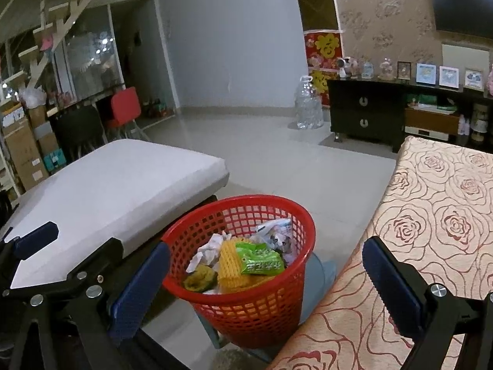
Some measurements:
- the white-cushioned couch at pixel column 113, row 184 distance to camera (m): 0.573
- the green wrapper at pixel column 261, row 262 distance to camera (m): 0.297
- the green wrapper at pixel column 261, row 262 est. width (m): 0.059
